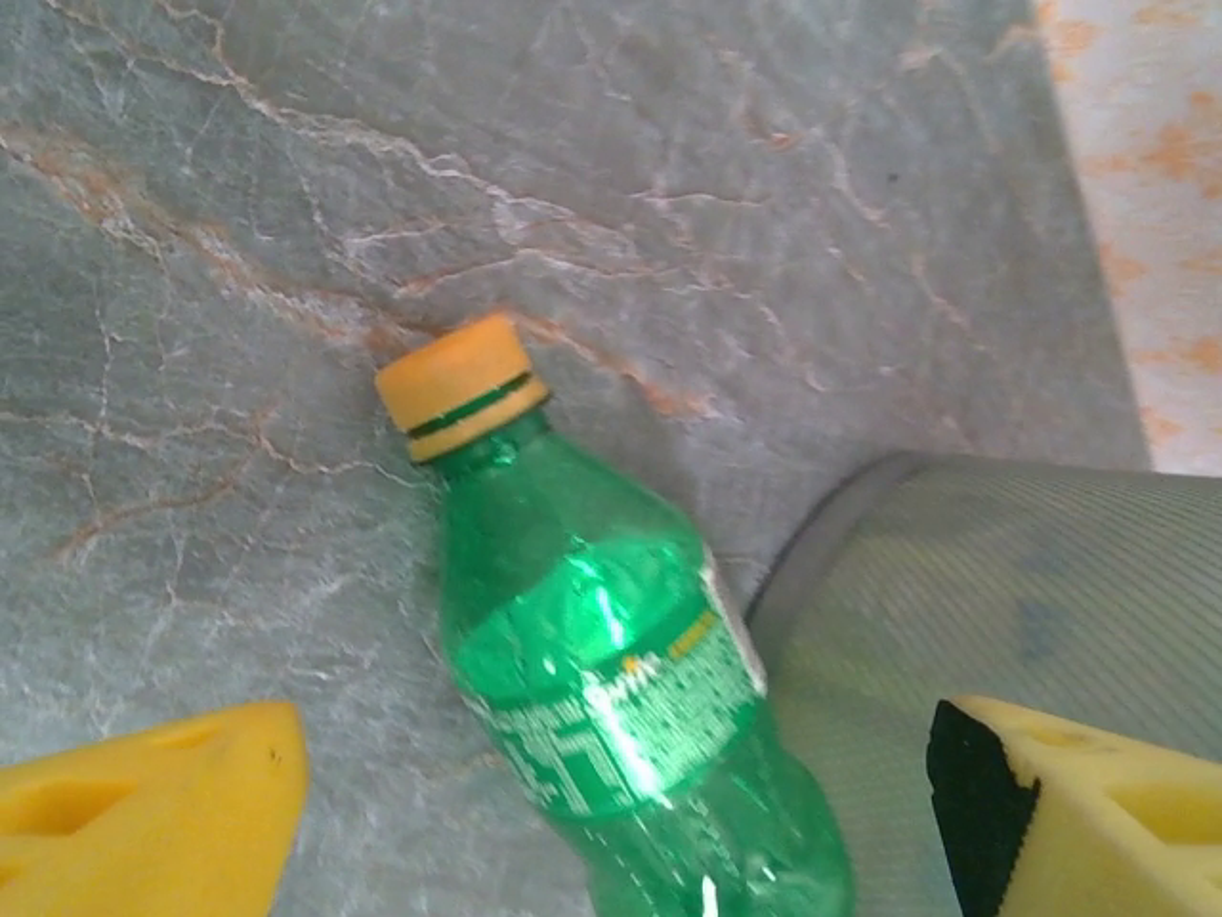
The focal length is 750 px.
The orange cap has a width of 2.0 centimetres.
In this image, the depth of the bottle is roughly 13.9 centimetres.
The true length of the orange cap, not its pixel size, is 2.9 centimetres.
